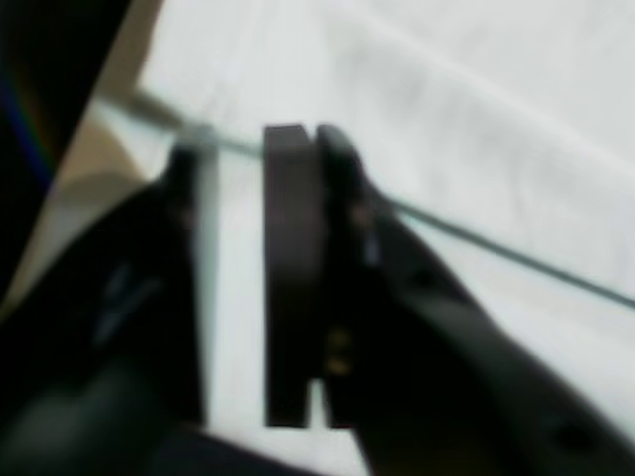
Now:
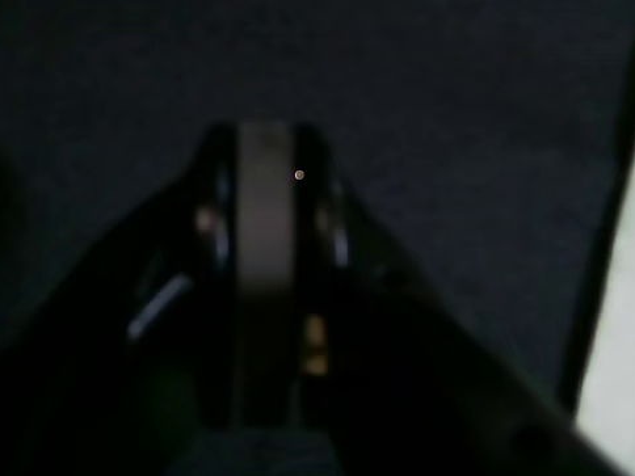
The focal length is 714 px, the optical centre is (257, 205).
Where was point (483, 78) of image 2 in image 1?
out of view
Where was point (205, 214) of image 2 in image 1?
on the gripper
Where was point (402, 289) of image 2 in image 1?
on the gripper
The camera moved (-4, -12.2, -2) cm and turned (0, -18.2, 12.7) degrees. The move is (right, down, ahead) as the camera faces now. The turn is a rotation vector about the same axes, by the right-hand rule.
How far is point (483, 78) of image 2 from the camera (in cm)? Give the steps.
Same point in image 1: out of view, so can't triangulate
Estimated depth ≈ 18.0 cm
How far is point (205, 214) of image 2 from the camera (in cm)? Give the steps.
Same point in image 1: it moves with the camera, so can't triangulate
Estimated depth ≈ 9.4 cm
